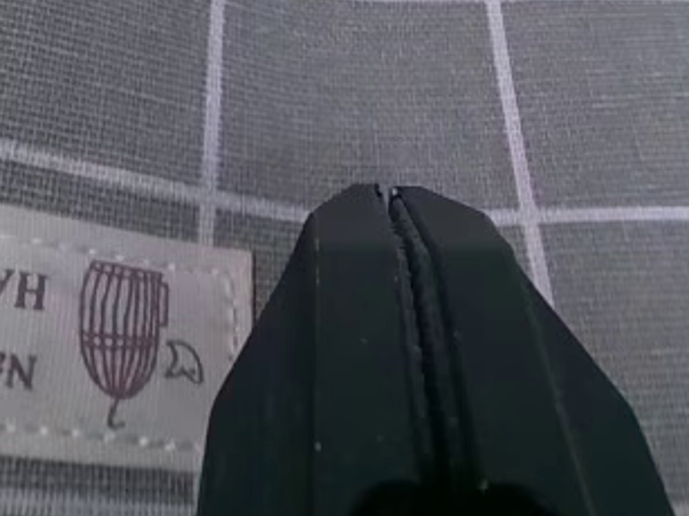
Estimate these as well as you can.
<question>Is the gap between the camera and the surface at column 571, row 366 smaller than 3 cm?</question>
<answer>No</answer>
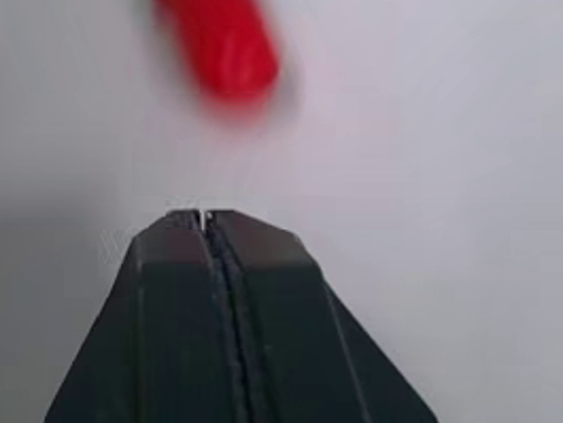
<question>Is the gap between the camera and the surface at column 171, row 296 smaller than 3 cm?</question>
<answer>No</answer>
